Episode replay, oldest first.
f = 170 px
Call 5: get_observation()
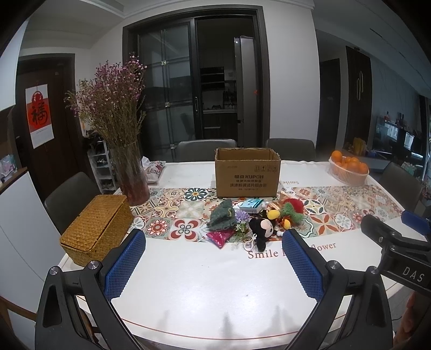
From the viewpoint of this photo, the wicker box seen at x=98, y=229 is 363mm away.
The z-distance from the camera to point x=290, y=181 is 716mm.
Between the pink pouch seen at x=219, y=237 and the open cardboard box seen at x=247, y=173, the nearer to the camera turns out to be the pink pouch.
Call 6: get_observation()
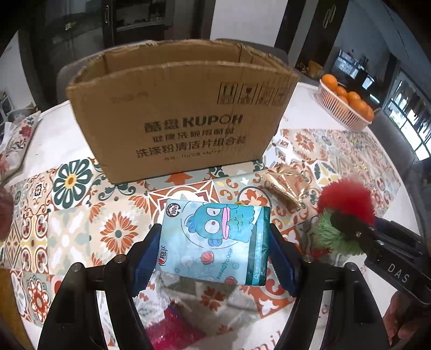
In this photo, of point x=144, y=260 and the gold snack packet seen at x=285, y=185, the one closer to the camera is point x=144, y=260.
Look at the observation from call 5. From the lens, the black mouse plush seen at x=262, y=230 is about 405mm away.
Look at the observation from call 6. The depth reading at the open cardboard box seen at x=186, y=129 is 161mm.
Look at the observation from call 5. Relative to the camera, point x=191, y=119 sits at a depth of 1739mm.
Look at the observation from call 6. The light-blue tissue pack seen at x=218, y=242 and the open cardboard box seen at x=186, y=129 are 116mm apart.
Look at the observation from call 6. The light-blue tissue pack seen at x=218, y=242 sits 94mm from the camera.
